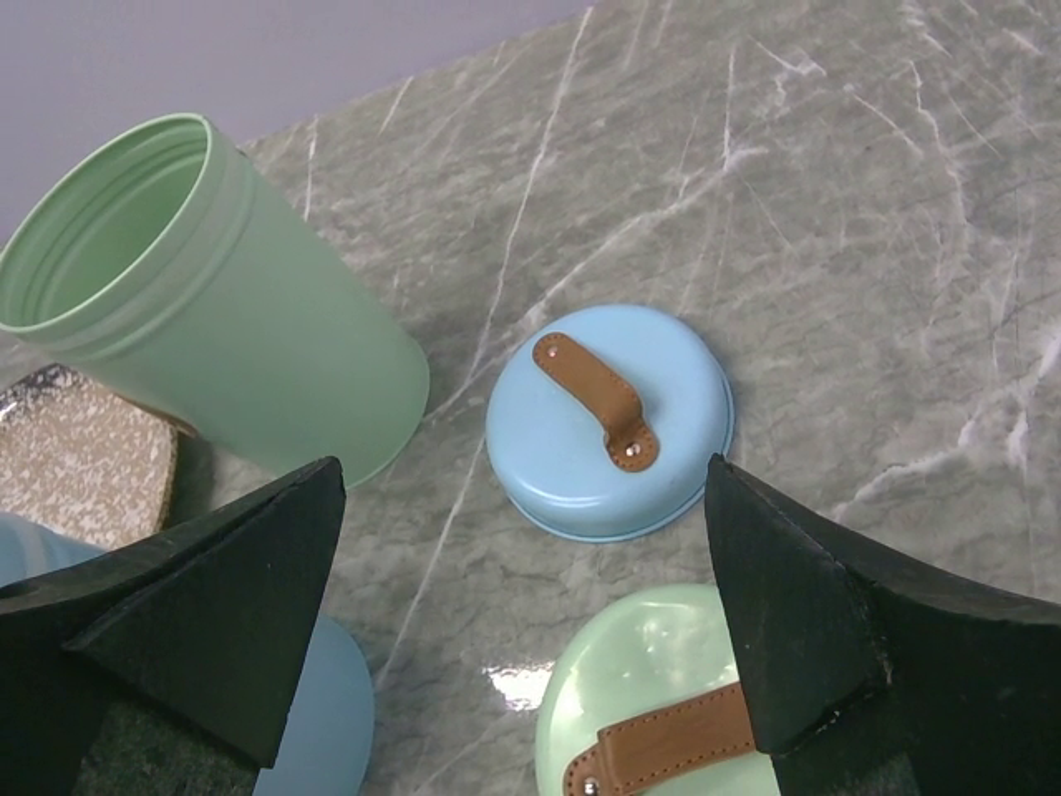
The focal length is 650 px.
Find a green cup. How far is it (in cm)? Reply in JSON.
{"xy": [168, 274], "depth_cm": 21.9}
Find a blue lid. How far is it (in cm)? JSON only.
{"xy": [554, 468], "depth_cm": 26.9}
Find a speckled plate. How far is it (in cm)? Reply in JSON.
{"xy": [87, 460], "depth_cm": 41.7}
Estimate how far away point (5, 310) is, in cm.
24.3
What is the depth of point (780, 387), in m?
0.275
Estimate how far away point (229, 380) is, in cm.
25.5
